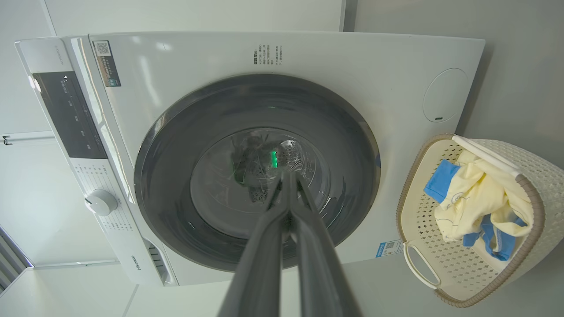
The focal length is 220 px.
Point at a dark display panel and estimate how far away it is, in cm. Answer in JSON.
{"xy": [71, 114], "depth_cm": 31.9}
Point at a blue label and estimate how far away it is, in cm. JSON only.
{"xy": [390, 248], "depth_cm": 57.8}
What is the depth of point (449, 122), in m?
0.421
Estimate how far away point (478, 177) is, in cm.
33.1
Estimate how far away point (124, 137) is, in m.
0.341
